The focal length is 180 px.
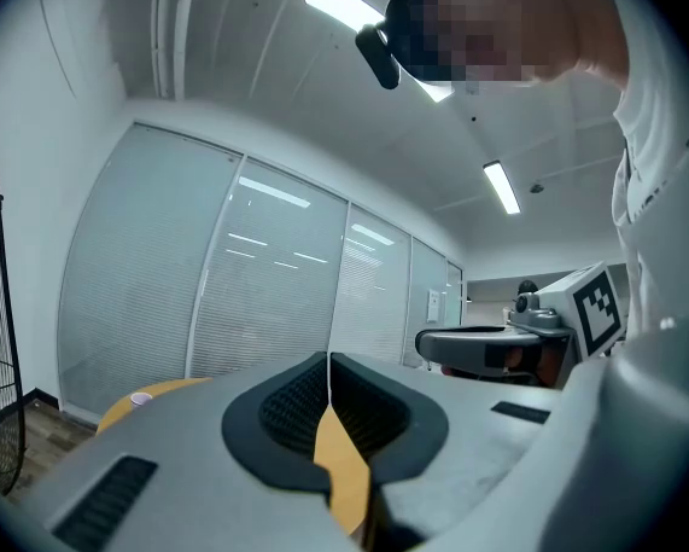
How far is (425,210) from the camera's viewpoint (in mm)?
2892

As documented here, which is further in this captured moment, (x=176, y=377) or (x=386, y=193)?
(x=386, y=193)

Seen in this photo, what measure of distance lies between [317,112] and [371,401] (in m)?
2.666

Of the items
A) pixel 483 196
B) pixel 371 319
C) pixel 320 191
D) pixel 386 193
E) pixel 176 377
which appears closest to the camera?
pixel 176 377

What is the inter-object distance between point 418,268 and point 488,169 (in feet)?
5.112

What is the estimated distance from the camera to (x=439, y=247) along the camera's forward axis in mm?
3055

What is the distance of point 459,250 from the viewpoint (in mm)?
3620

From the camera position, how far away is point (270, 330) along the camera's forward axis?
1323 millimetres

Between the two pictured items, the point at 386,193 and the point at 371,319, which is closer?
the point at 371,319

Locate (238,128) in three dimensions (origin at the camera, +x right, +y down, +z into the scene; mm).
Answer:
(-952, -1347, 1199)

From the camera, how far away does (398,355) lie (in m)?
2.162

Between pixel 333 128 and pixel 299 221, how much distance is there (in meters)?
1.418

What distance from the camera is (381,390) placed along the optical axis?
2.77 inches

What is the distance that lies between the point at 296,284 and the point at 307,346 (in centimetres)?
53.9

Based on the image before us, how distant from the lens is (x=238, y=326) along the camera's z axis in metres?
1.181

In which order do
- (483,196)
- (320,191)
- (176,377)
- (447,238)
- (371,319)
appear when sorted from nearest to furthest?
(176,377)
(320,191)
(371,319)
(483,196)
(447,238)

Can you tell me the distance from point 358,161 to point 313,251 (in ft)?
4.616

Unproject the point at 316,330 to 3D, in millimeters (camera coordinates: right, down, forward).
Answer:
(-239, 480, 1554)

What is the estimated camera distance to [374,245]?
2.059 metres

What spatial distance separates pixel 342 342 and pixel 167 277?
1.535 m

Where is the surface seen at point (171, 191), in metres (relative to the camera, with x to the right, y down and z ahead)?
(-1.250, -0.607, 0.911)

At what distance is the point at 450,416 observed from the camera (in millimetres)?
46

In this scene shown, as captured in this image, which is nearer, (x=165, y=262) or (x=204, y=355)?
(x=165, y=262)
